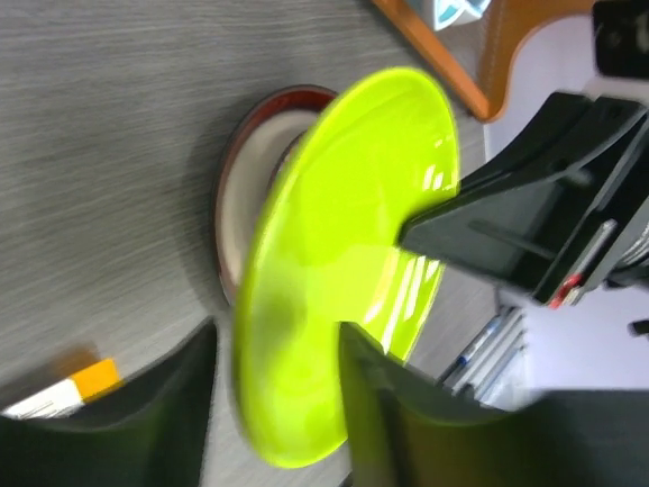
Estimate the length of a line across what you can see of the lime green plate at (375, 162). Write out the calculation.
Actual size ~ 14.0 cm
Edge pixels: (288, 467), (399, 68)
Apparent size = sqrt((399 - 288)**2 + (467 - 68)**2) = 414 px
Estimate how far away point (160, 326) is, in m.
0.275
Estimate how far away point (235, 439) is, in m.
0.326
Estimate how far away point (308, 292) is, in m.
0.170
